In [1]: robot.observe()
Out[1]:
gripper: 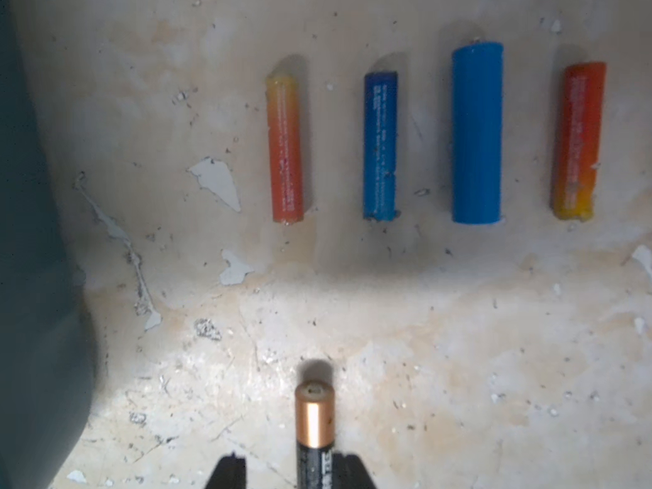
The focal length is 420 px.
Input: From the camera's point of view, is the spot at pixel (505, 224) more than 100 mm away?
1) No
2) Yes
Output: 2
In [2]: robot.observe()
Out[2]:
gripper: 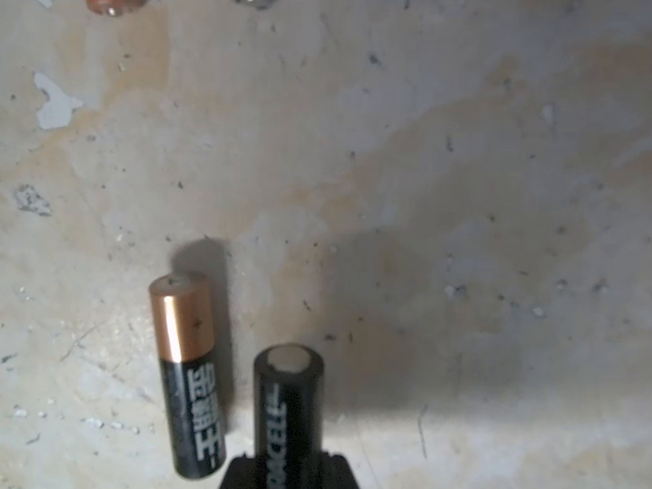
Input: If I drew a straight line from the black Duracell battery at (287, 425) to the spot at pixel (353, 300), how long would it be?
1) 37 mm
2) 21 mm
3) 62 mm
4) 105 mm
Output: 1
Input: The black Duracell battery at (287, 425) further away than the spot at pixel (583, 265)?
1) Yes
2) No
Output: 2
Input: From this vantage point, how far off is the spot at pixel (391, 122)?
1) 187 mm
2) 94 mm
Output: 2
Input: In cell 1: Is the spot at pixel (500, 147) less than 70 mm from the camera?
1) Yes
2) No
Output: 2
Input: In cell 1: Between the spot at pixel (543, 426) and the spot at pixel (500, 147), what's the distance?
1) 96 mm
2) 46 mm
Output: 1
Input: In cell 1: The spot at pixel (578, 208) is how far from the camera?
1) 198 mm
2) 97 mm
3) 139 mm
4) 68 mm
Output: 3
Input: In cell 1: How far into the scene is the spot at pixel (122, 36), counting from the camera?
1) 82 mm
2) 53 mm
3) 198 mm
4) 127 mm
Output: 4
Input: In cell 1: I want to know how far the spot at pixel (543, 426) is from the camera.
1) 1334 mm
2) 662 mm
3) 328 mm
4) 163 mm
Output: 4
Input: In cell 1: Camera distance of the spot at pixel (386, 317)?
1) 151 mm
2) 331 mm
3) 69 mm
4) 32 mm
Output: 1
